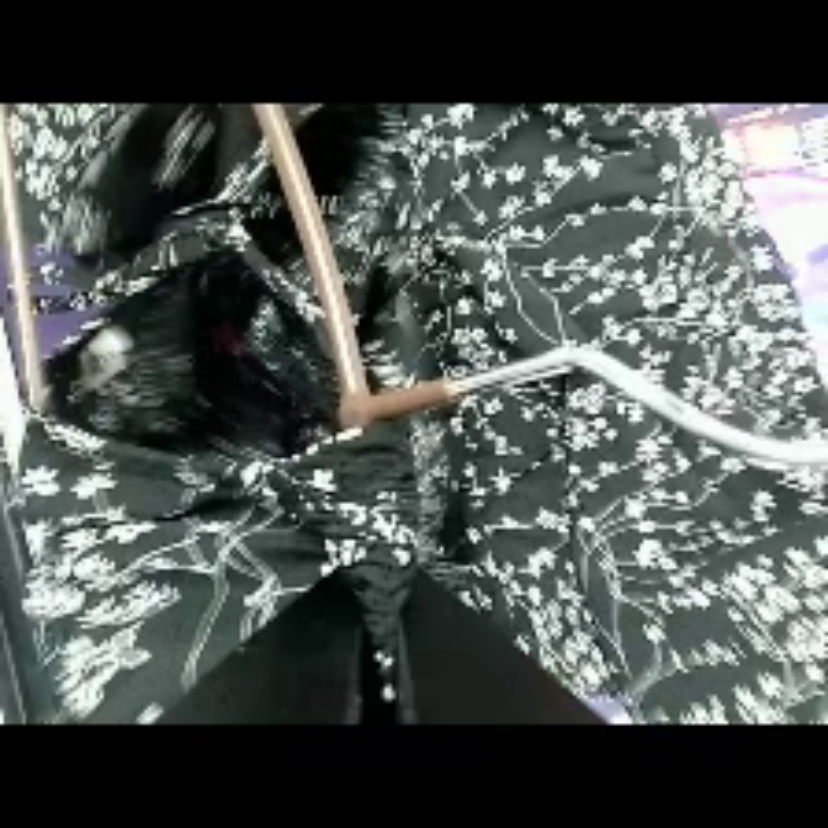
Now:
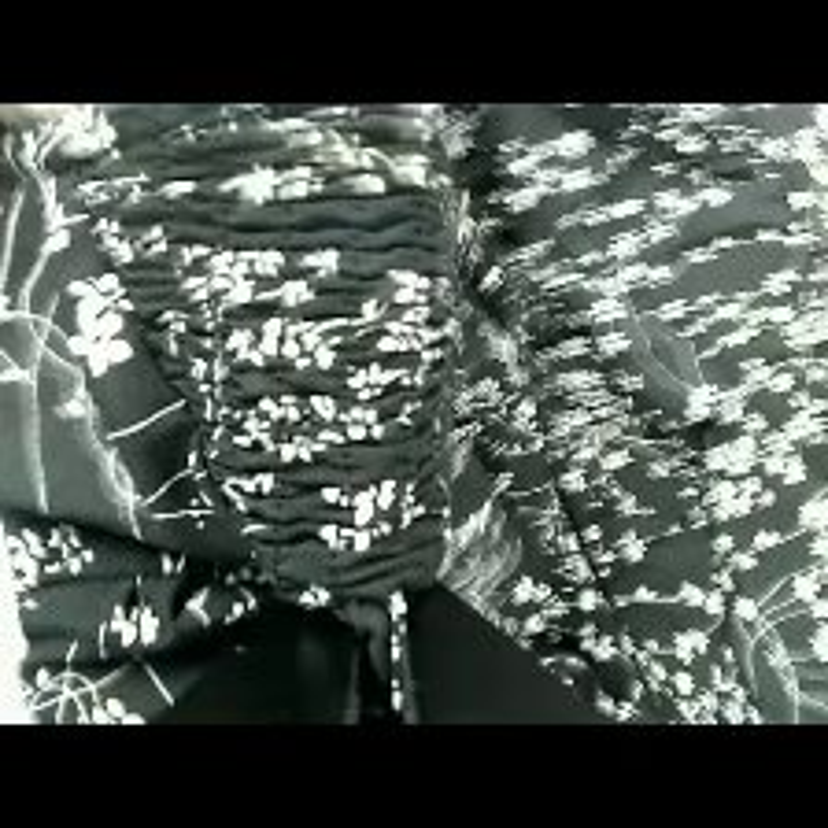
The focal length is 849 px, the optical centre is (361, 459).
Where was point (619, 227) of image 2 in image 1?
[509, 191]
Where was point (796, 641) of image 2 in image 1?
[623, 553]
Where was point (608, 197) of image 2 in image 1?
[505, 166]
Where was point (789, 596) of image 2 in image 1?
[620, 515]
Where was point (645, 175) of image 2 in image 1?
[537, 148]
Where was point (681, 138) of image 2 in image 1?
[570, 116]
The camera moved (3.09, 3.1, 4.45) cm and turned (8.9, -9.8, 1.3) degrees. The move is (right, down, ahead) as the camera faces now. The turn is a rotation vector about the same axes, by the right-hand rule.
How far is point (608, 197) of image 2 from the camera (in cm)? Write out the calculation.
Same point in image 1: (505, 166)
Lens distortion: small
With the camera's turn undone = (505, 166) rotated by (-8.9, 9.8, -1.3) degrees = (646, 293)
Disparity in y = 293 - 197 = 96 px
Pixels from centre = 293 - 459 = -166 px
Depth = (focal length · move down - pixels from centre · move ahead) / disparity = (849 · 3.1 - (-166) · 4.45) / 96 = (2631.9 - (-738.7)) / 96 = 3370.6 / 96 = 35.1 cm
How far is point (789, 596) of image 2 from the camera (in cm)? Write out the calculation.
Same point in image 1: (620, 515)
Lens distortion: small
With the camera's turn undone = (620, 515) rotated by (-8.9, 9.8, -1.3) degrees = (801, 651)
Disparity in y = 651 - 596 = 55 px
Pixels from centre = 651 - 459 = 192 px
Depth = (focal length · move down - pixels from centre · move ahead) / disparity = (849 · 3.1 - 192 · 4.45) / 55 = (2631.9 - 854.4) / 55 = 1777.5 / 55 = 32.3 cm
